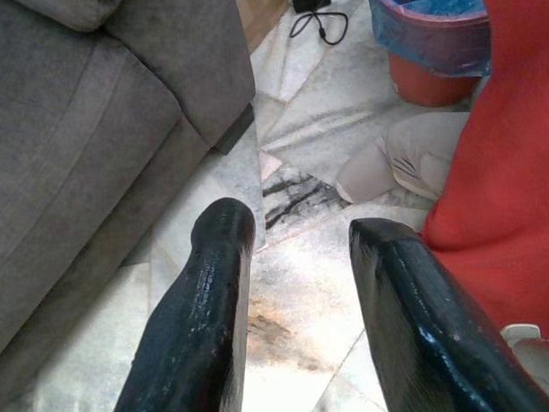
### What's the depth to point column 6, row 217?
49.3 centimeters

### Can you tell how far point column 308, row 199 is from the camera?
76.2 centimeters

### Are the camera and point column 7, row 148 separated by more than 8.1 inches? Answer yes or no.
Yes

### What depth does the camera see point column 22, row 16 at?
53.3 centimeters

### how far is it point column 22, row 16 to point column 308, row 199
56.5 centimeters

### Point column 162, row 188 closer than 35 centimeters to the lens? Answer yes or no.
No

